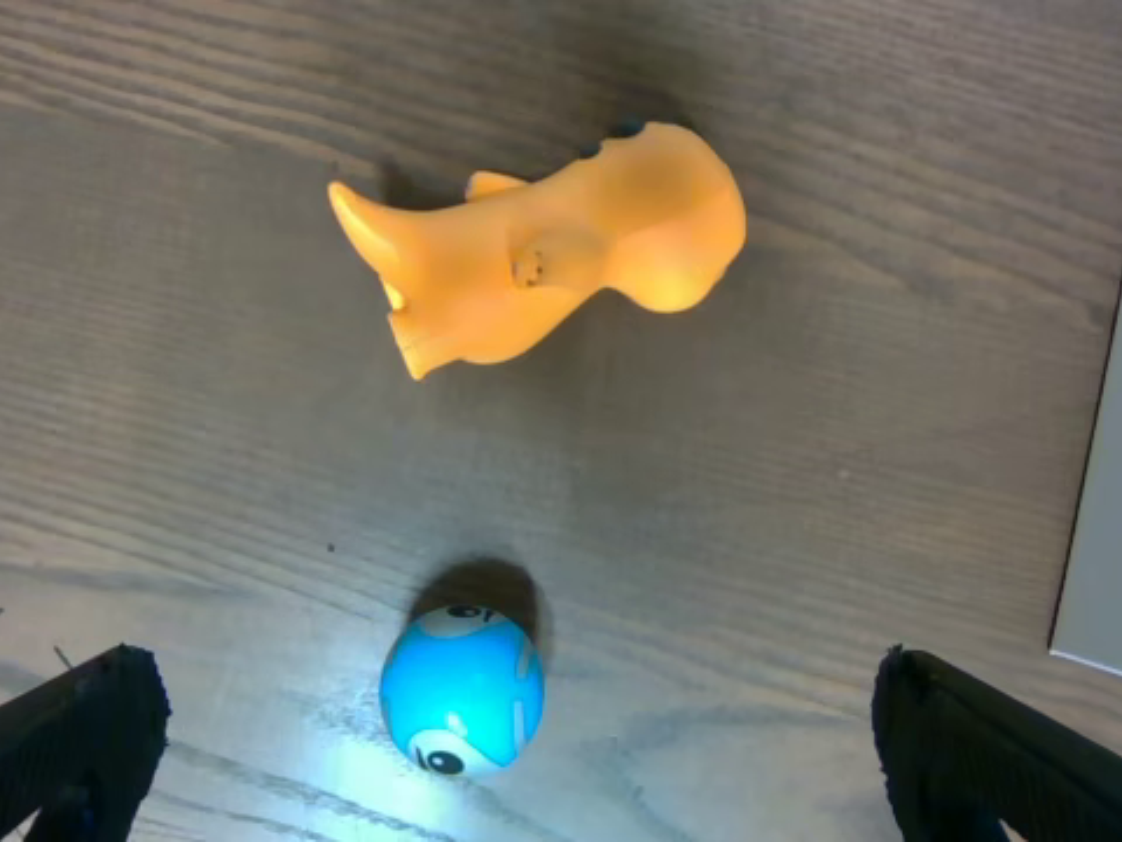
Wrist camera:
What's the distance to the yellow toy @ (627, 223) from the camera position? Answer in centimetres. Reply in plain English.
26.2 cm.
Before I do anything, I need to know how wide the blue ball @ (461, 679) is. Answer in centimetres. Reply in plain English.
Something like 5.6 cm.
